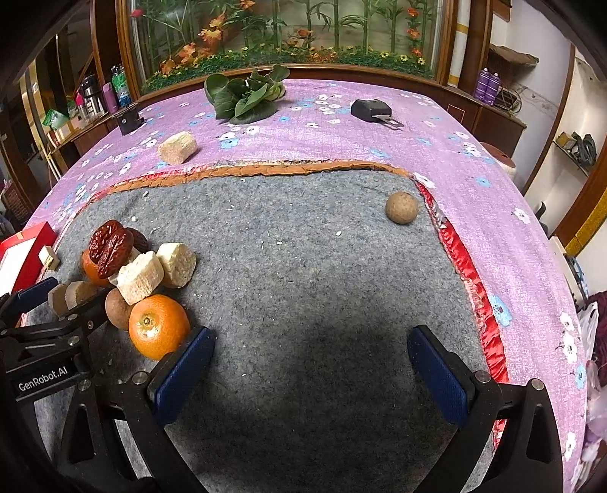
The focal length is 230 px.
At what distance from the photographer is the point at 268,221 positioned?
0.158 metres

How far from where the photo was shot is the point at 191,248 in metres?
0.145

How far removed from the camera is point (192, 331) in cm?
9.9

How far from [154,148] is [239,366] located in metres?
0.342

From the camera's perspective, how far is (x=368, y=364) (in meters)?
0.103

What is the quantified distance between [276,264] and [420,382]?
10.3cm

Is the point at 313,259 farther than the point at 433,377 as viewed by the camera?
Yes

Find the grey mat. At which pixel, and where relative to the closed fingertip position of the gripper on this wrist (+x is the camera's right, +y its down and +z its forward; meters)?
(303, 265), offset (-0.005, -0.034, 0.007)

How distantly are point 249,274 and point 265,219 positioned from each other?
4.5cm

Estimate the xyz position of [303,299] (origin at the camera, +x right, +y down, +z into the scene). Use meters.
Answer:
(-0.003, 0.021, 0.124)

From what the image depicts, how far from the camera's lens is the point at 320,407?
91 millimetres

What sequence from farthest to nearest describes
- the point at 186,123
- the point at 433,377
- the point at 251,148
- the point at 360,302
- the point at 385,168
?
the point at 186,123
the point at 251,148
the point at 385,168
the point at 360,302
the point at 433,377

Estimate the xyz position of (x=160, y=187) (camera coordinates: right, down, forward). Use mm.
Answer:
(-143, -71, 184)

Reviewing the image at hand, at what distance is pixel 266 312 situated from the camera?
0.120 m

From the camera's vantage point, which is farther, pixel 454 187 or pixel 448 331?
pixel 454 187

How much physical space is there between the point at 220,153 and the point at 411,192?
7.88 inches

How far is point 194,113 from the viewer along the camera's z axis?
0.356m

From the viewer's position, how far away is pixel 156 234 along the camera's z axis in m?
0.153
